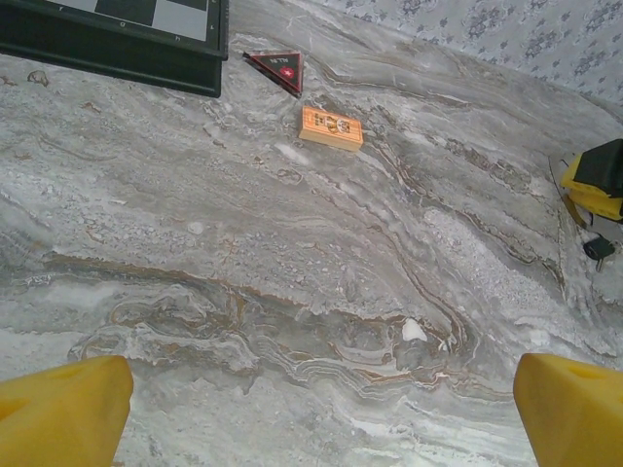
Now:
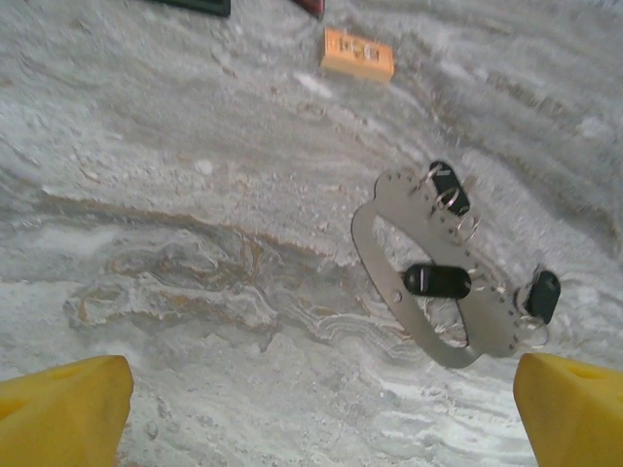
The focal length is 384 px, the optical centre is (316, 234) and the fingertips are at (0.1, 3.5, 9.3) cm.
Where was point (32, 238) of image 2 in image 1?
[42, 293]
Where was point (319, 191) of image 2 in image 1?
[297, 247]
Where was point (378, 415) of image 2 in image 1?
[349, 452]
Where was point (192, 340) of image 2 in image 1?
[182, 383]
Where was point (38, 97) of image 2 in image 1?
[52, 169]
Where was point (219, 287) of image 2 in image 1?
[207, 335]
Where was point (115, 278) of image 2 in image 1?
[114, 328]
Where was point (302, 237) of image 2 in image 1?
[281, 289]
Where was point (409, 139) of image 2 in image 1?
[377, 200]
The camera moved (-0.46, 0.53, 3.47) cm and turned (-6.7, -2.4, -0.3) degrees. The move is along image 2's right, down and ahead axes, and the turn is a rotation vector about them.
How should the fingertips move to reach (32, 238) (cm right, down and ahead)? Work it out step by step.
Same point in image 1: (42, 293)
Lens distortion: small
Corrected for the turn = (42, 293) rotated by (6.7, 2.4, 0.3) degrees = (68, 245)
Parallax in x = 68 − 32 = 36 px
Pixels from centre = 68 − 316 = -248 px
Depth = (focal length × move right − pixels from centre × move ahead) ÷ parallax = (384 × (-0.46) − (-248) × 3.47) ÷ 36 = (-176.64 − (-860.56)) ÷ 36 = 683.92 ÷ 36 = 19.0 cm
Right of the camera ≈ -14.3 cm
Down from the camera ≈ 0.2 cm
Offset = (right, down, depth) − fingertips = (-14.3, 0.2, 19.0) − (0.1, 3.5, 9.3) = (-14.4, -3.3, 9.7) cm
Would the fingertips close on that exact spot? no
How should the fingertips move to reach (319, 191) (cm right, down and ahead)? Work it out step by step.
Same point in image 1: (297, 247)
Lens distortion: small, but the shift is too small to rely on once the turn is undone
Depth ≈ 25.9 cm
Right of the camera = (x − centre x) × depth ÷ focal length = (319 − 316) × 25.9 ÷ 384 = 0.2 cm
Down from the camera = (y − centre y) × depth ÷ focal length = (191 − 234) × 25.9 ÷ 384 = -2.9 cm
Offset = (right, down, depth) − fingertips = (0.2, -2.9, 25.9) − (0.1, 3.5, 9.3) = (0.1, -6.4, 16.6) cm
Would the fingertips close on that exact spot? no
